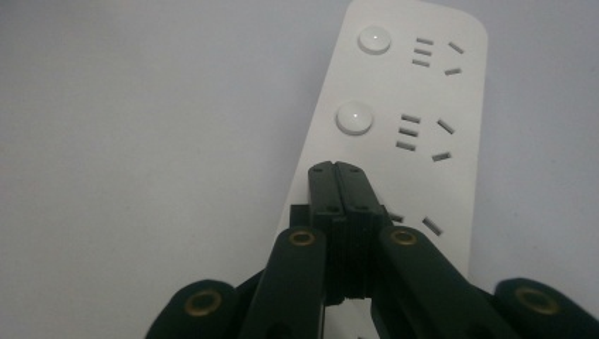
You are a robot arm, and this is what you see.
How far does the camera sit from the strip at 424,99? No need to be exact. Answer in a sentence.

Looking through the camera, the strip at 424,99 is about 13 centimeters away.

Is point 370,154 more distant from the camera than 30 centimeters?

No.

Can you tell me which is farther away, point 50,48 or point 375,99? Answer in a sentence.

Between point 50,48 and point 375,99, the greater distance from the camera belongs to point 50,48.

How far back from the lens is point 85,221? No need to be exact. Answer in a sentence.

By my estimate, point 85,221 is 14 centimeters from the camera.

Tell me the distance from the viewpoint to point 181,54. No need to be exact. Answer in a sentence.

Point 181,54 appears at a camera distance of 18 centimeters.

how far away is point 459,95 from the camera in this shot
No need to be exact. Answer in a sentence.

Point 459,95 appears at a camera distance of 13 centimeters.

Depth estimate for point 471,76, please. No need to be exact. Answer in a sentence.

The z-distance from the camera to point 471,76 is 13 centimeters.

